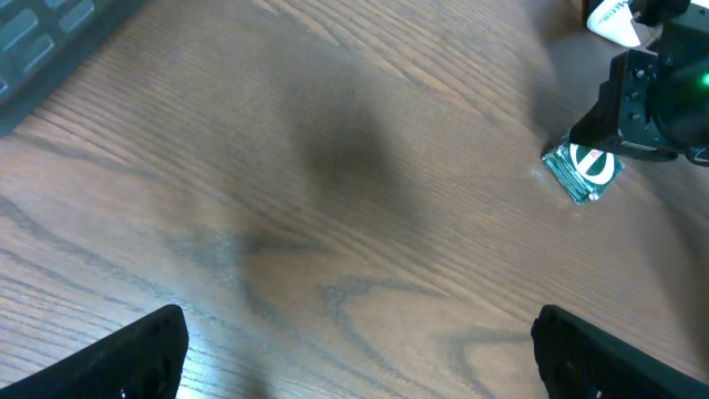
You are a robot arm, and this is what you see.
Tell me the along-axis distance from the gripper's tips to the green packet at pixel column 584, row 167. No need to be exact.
Something like 26 centimetres.
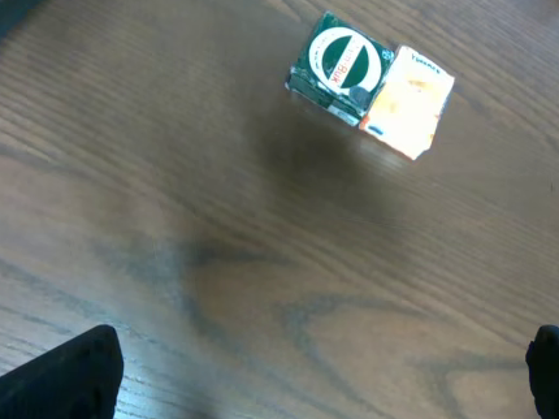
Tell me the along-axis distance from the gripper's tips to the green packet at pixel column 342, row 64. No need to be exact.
Something like 25 centimetres.
